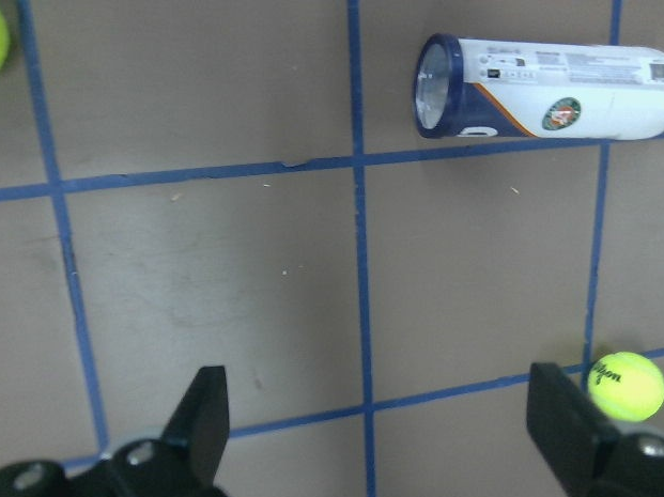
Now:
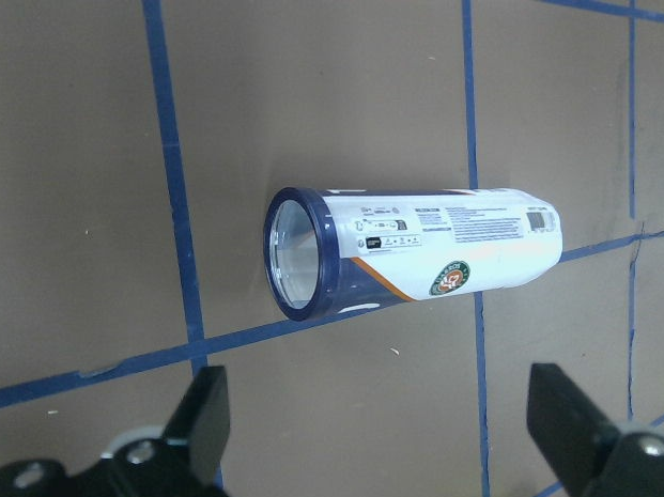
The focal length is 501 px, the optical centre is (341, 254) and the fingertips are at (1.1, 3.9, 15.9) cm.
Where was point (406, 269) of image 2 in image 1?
[521, 98]
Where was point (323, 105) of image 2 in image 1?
out of view
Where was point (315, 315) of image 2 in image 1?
[443, 130]
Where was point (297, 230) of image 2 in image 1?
[441, 74]
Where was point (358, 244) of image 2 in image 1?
[480, 73]
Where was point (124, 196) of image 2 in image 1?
[319, 43]
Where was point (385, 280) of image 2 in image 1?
[501, 106]
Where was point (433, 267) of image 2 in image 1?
[545, 100]
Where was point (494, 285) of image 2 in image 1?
[608, 131]
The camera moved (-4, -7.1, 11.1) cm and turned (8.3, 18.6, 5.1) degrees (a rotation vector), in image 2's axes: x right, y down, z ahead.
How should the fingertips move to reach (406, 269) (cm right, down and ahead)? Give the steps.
Match in image 1: (521, 98)
Lens distortion: small
Without the rotation = (521, 98) rotated by (-8.3, -18.6, -5.1) degrees = (338, 174)
Shift in y = 174 − 269 = -95 px
Pixels from centre = 174 − 254 = -80 px
Depth = (focal length × move down − pixels from centre × move ahead) / shift = (501 × (-7.1) − (-80) × 11.1) / (-95) = (-3557.1 − (-888)) / (-95) = -2669.1 / (-95) = 28.1 cm
Right of the camera = (x − centre x) × depth / focal length = (406 − 341) × 28.1 / 501 = 3.6 cm
Down from the camera = (y − centre y) × depth / focal length = (269 − 254) × 28.1 / 501 = 0.8 cm
Offset = (right, down, depth) − fingertips = (3.6, 0.8, 28.1) − (1.1, 3.9, 15.9) = (2.5, -3.1, 12.2) cm
Between the fingers? no
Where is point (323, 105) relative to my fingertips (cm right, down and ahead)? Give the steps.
Match in image 1: out of view, so can't triangulate
Estimated depth ≈ 33.5 cm
Right of the camera = (x − centre x) × depth / focal length = (323 − 341) × 33.5 / 501 = -1.2 cm
Down from the camera = (y − centre y) × depth / focal length = (105 − 254) × 33.5 / 501 = -10.0 cm
Offset = (right, down, depth) − fingertips = (-1.2, -10.0, 33.5) − (1.1, 3.9, 15.9) = (-2.3, -13.9, 17.6) cm
Between the fingers? no
